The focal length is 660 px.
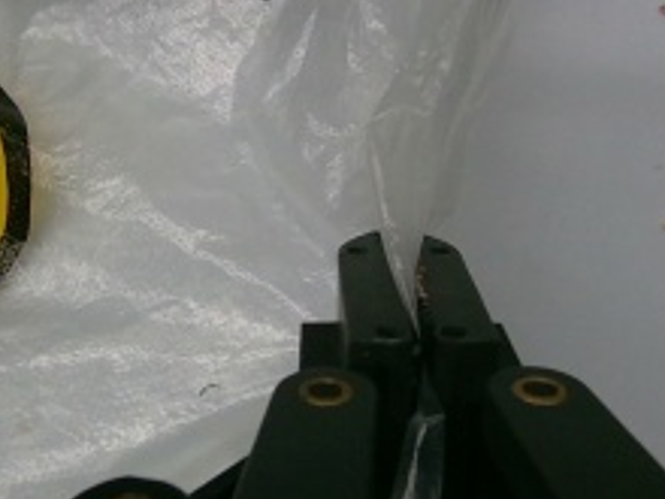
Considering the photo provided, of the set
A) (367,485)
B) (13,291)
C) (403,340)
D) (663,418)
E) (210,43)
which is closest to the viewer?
(367,485)

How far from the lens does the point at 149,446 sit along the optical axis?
109mm

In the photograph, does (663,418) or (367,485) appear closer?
(367,485)

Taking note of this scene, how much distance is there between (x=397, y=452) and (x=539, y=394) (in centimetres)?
1.9

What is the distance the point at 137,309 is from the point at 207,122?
0.058 m

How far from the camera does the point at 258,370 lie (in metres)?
0.118

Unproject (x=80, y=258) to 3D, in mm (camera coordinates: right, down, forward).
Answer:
(-57, 2, 148)

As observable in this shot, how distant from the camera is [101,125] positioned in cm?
17.4

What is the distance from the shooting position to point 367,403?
71mm

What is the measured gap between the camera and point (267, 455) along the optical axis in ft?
0.208

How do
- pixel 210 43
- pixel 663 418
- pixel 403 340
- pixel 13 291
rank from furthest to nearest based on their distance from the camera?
pixel 210 43, pixel 13 291, pixel 663 418, pixel 403 340

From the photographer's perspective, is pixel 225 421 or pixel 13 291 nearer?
pixel 225 421

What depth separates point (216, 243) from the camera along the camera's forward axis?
5.69 inches

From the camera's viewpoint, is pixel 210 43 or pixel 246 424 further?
pixel 210 43

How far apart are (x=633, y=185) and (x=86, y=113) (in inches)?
5.34

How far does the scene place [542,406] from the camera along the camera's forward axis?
7.0 cm

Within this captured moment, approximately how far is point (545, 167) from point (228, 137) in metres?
0.077

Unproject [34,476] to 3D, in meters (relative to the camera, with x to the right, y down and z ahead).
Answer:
(-0.050, 0.038, 0.109)

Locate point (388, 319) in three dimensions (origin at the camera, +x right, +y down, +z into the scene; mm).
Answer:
(7, 9, 86)

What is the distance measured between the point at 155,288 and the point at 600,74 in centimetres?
10.7

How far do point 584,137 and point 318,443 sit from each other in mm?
99

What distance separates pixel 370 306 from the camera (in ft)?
0.292

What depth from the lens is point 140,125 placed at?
172 mm
